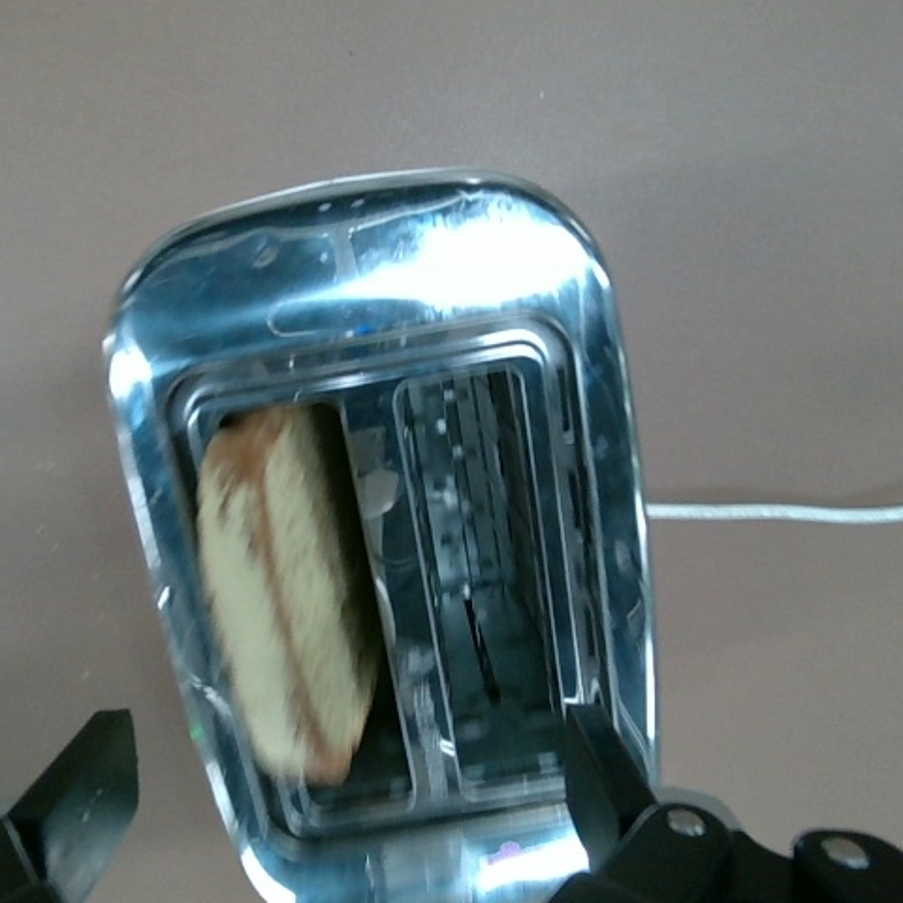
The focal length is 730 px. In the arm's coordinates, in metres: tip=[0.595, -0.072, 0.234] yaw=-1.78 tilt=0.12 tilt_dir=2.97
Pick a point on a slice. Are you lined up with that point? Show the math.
Slice: pixel (288, 584)
Where the gripper would land: (362, 593)
Offset right in the image ≈ -0.017 m
Offset up in the image ≈ 0.019 m
Image right, in the arm's axes = (cos(yaw), sin(yaw)) = (cos(-1.78), sin(-1.78)) = (-0.208, -0.978)
Image up, in the arm's axes = (-sin(yaw), cos(yaw)) = (0.978, -0.208)
Move = offset right × image right + offset up × image up = -0.017 × (-0.208, -0.978) + 0.019 × (0.978, -0.208) = (0.022, 0.013) m
New position = tip + move = (0.595, -0.072) + (0.022, 0.013) = (0.617, -0.059) m
Length of the move = √(0.022² + 0.013²) = 0.026 m
Lined up (within 0.02 m)? 0.026 ≥ 0.02, so no
